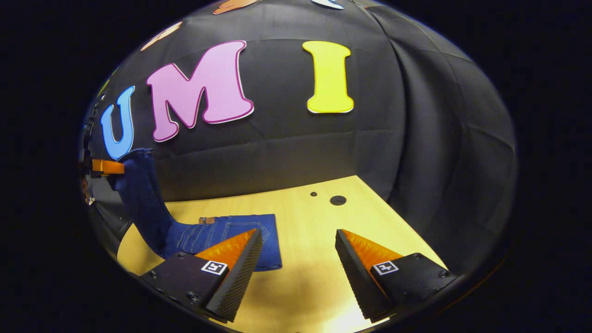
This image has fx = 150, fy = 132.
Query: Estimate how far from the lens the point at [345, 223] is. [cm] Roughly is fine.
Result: 36 cm.
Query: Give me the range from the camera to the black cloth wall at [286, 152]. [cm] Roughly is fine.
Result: 47 cm.
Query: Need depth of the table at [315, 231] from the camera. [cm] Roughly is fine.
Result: 35 cm.
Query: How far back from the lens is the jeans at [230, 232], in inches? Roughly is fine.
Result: 14 in.
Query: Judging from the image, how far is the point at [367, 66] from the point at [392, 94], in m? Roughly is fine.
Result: 0.16 m.
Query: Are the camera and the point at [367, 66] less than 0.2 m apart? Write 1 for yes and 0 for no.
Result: 0
